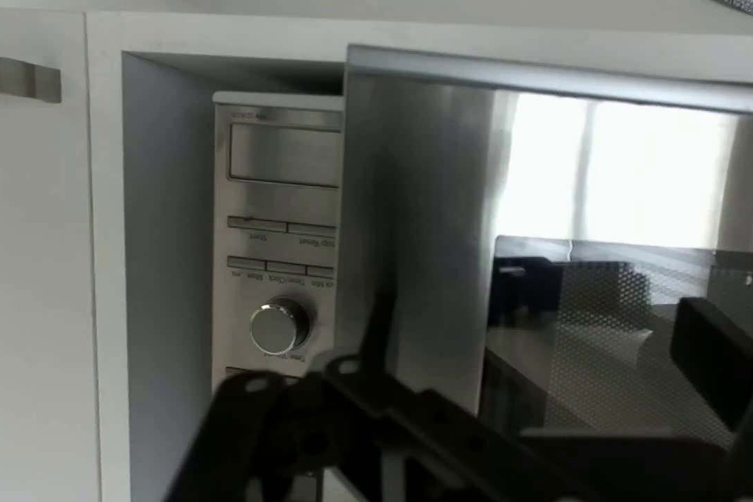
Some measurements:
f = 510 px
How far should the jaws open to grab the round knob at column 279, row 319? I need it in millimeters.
31
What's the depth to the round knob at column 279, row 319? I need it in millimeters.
270
